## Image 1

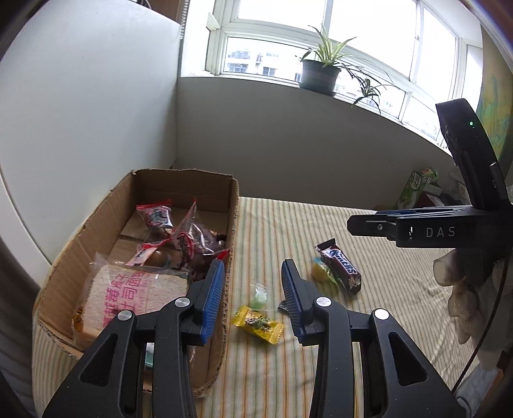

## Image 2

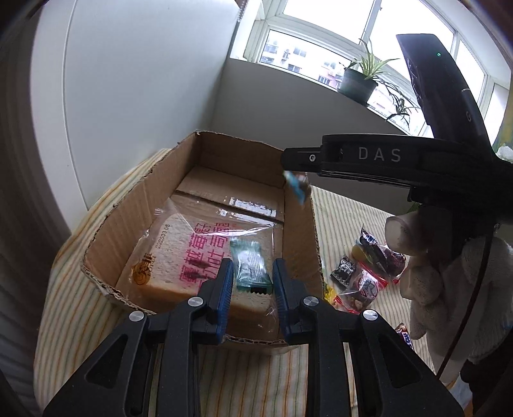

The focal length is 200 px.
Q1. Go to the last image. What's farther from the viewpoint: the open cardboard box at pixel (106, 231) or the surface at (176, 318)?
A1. The farther one is the open cardboard box at pixel (106, 231).

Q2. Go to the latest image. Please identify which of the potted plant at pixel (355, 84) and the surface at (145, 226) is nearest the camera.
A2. The surface at (145, 226) is the nearer one.

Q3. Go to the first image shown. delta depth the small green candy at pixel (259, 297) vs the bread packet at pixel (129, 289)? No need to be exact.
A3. Looks like 6 centimeters.

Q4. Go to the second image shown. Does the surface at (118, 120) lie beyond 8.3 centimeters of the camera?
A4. Yes.

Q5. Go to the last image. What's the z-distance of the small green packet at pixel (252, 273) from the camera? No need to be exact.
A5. Its depth is about 11 centimeters.

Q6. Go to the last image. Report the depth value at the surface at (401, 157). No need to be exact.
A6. Around 6 centimeters.

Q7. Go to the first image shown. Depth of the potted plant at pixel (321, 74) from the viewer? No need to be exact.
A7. Around 53 centimeters.

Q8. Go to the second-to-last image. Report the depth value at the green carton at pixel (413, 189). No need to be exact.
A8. Depth: 74 centimeters.

